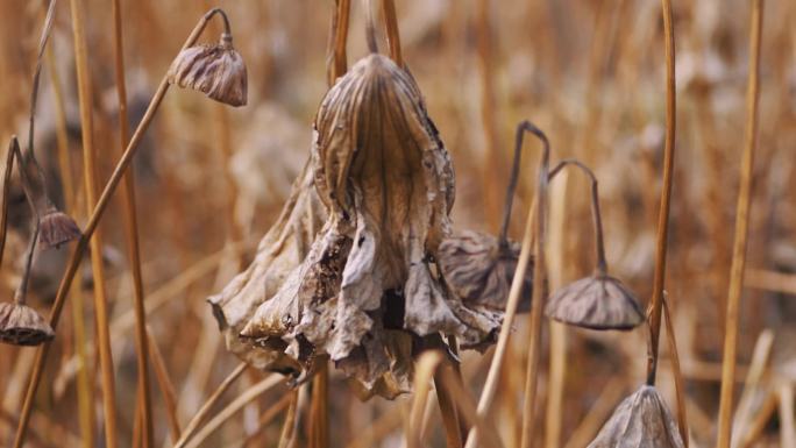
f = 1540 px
the dried lotus plant @ column 362, row 244 width, estimated:
0.22 m
Distance (the curved lotus stem @ column 516, row 173, the dried lotus plant @ column 362, row 244):
0.20 m
the curved lotus stem @ column 516, row 173 distance from viewpoint:
1.26 m
the dried lotus plant @ column 362, row 244 z distance from camera:
1.11 m
